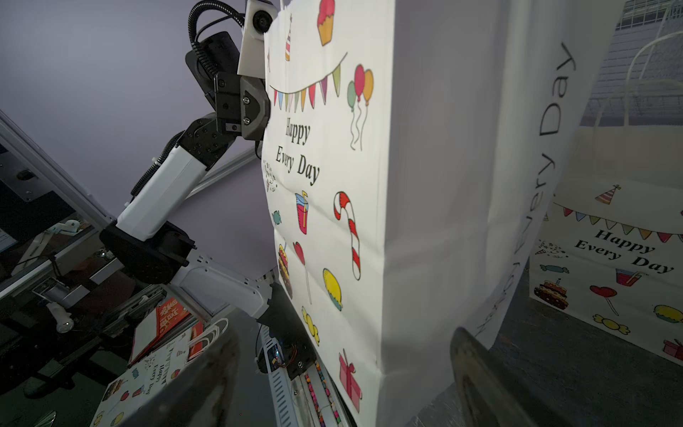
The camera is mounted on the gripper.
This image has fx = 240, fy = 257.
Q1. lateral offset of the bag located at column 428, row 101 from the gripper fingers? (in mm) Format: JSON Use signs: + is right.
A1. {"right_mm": 26}

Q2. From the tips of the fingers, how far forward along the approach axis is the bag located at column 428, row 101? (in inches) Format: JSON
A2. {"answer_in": 0.7}

